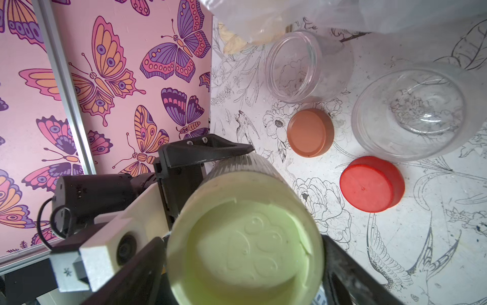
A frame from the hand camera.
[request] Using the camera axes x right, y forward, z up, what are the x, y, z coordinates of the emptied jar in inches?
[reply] (3.2, 7.8, 3.5)
